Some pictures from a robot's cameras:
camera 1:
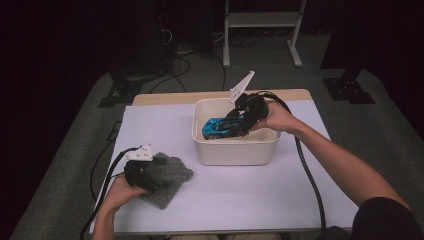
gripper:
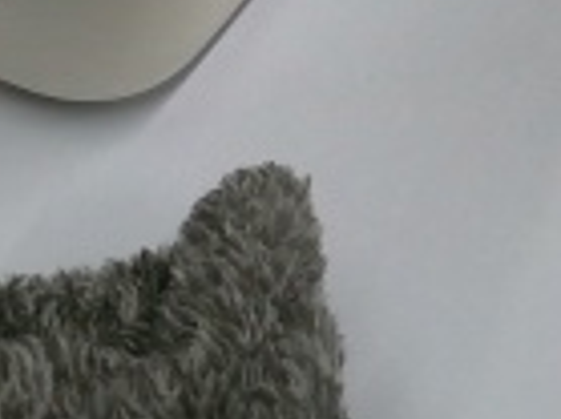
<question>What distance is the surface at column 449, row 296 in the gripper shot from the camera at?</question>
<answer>19.9 cm</answer>
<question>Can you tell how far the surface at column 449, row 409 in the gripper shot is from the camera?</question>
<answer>18.0 cm</answer>
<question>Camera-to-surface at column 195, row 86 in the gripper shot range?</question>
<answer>22.6 cm</answer>
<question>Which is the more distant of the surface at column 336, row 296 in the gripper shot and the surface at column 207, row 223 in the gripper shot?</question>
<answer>the surface at column 336, row 296 in the gripper shot</answer>
